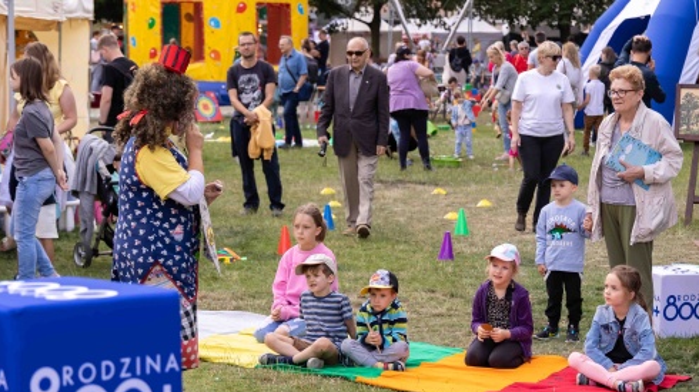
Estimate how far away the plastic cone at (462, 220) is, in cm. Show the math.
Endpoints: (461, 208), (461, 236)
Real span ≈ 30.0 cm
Span in pixels = 236 - 208 = 28 px
Focal length ≈ 1290 px
Depth = focal length * real span / span in pixels = 1290 * 30.0 / 28 = 1382.1 cm
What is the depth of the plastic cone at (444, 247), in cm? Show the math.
Endpoints: (446, 231), (446, 261)
Real span ≈ 28.0 cm
Span in pixels = 261 - 231 = 30 px
Depth = focal length * real span / span in pixels = 1290 * 28.0 / 30 = 1204.0 cm
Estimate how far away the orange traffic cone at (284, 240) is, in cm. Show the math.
Endpoints: (286, 225), (281, 256)
Real span ≈ 29.2 cm
Span in pixels = sqrt((286 - 281)^2 + (256 - 225)^2) = 31 px
Depth = focal length * real span / span in pixels = 1290 * 29.2 / 31 = 1215.1 cm
